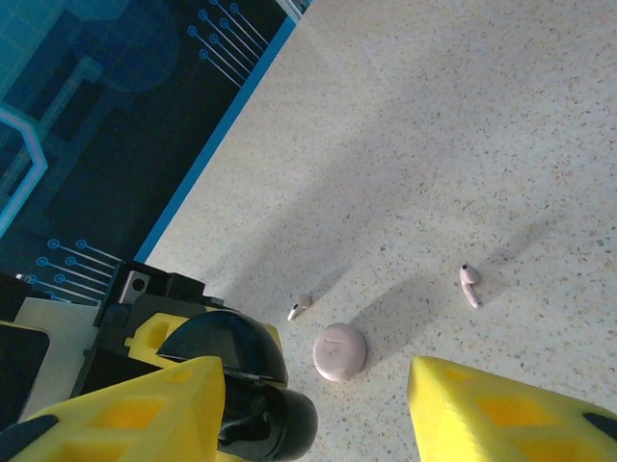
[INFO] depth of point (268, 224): 50 centimeters
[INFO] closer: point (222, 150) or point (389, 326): Point (389, 326)
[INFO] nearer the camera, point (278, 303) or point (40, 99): Point (278, 303)
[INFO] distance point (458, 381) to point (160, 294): 16 centimeters
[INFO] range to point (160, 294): 19 centimeters
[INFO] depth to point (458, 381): 7 centimeters
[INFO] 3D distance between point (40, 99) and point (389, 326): 65 centimeters
